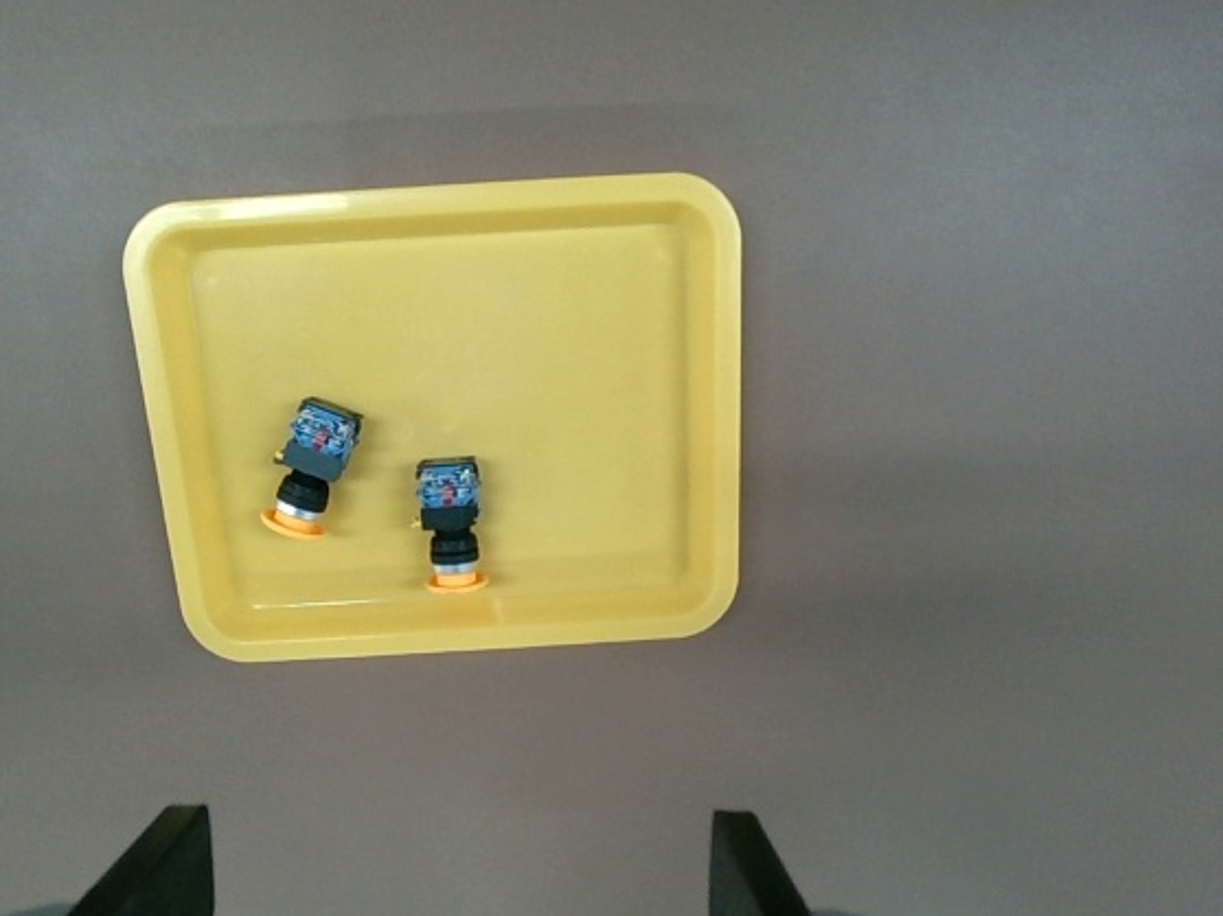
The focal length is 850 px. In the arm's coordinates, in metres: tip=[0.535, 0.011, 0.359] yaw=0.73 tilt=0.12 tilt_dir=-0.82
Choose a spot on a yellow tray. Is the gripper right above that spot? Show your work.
Yellow tray: pixel (459, 627)
Going straight down, the gripper lands at: (501, 479)
Offset right in the picture ~ -0.028 m
Offset up in the picture ~ -0.087 m
Picture right, in the arm's axes = (cos(yaw), sin(yaw)) = (cos(0.73), sin(0.73)) = (0.745, 0.667)
Picture up, in the arm's axes = (-sin(yaw), cos(yaw)) = (-0.667, 0.745)
Move = offset right * picture right + offset up * picture up = -0.028 * (0.745, 0.667) + (-0.087) * (-0.667, 0.745) = (0.037, -0.083) m
New position = tip + move = (0.535, 0.011) + (0.037, -0.083) = (0.572, -0.072) m
Length of the move = sqrt(0.037**2 + (-0.083)**2) = 0.091 m
Lined up (within 0.02 m)? 0.091 >= 0.02, so no
